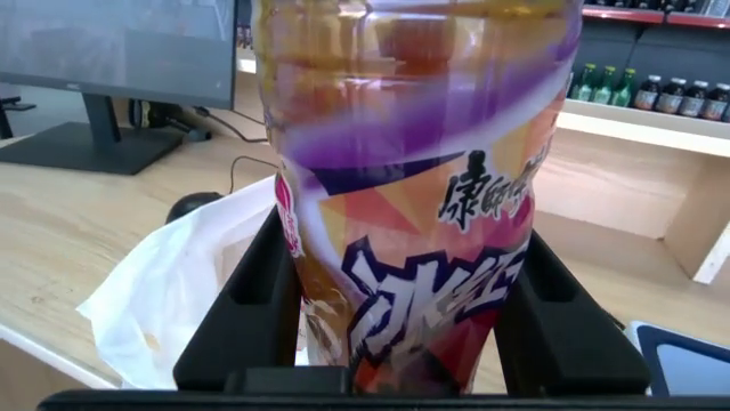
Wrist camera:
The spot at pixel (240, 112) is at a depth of 72.8 cm.
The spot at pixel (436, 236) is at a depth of 6.6 cm.
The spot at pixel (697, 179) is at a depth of 49.0 cm.
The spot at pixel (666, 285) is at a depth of 45.5 cm.
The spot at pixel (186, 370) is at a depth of 6.5 cm.
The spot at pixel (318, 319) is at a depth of 8.9 cm.
